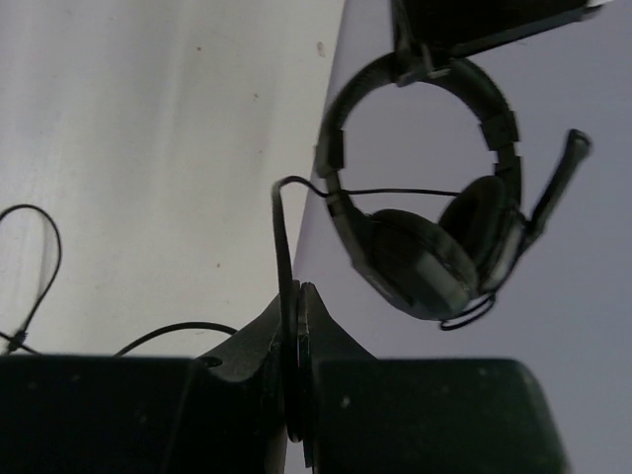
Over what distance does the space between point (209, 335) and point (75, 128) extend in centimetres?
37.1

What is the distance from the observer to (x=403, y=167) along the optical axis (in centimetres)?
72.7

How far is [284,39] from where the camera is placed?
2.190 ft

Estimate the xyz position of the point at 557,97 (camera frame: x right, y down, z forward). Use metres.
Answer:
(0.382, -0.231, 0.606)

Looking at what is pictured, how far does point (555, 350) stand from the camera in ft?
1.92

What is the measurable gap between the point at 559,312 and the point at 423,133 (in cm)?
37.6

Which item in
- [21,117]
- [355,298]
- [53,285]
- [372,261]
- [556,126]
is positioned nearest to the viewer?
[372,261]

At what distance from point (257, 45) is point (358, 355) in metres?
0.64

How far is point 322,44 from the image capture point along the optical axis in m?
0.76

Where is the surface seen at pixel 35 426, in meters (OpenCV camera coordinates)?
(-0.022, 0.015, 0.030)

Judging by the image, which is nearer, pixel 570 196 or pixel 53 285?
pixel 53 285

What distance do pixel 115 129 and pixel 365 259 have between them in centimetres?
36.2

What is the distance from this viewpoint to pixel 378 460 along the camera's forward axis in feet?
0.10

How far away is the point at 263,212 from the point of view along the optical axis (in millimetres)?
703

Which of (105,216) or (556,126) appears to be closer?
(105,216)

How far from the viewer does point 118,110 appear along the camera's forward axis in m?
0.45

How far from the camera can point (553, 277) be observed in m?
0.59

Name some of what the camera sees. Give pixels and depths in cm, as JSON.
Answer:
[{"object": "boom mic", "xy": [558, 189], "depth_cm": 25.9}]
